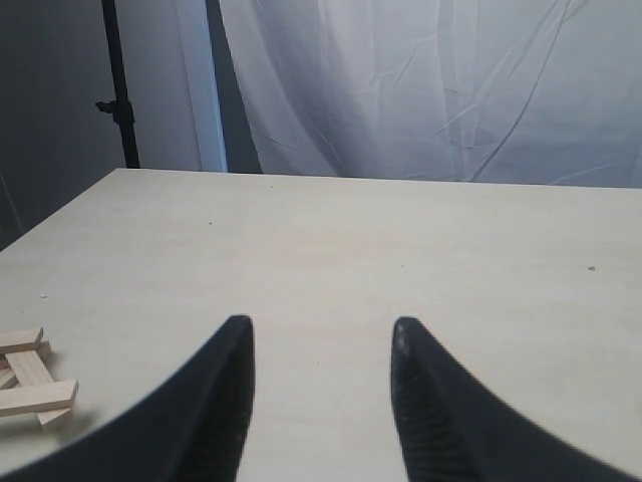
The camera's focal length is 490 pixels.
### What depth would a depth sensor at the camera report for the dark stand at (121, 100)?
0.823 m

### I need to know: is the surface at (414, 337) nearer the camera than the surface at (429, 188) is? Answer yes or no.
Yes

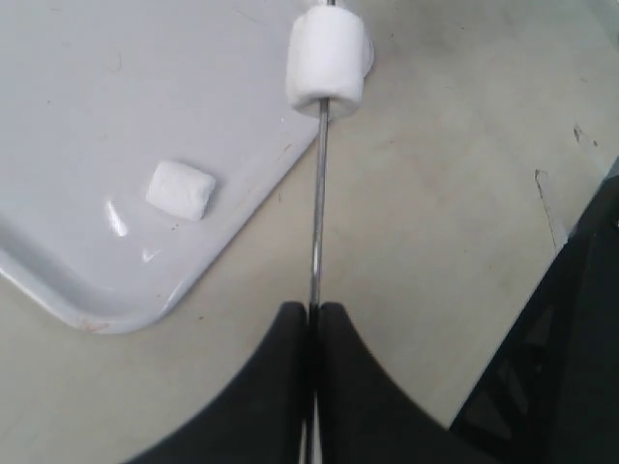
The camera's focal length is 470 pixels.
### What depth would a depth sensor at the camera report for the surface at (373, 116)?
0.317 m

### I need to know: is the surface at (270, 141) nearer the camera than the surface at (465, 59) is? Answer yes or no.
Yes

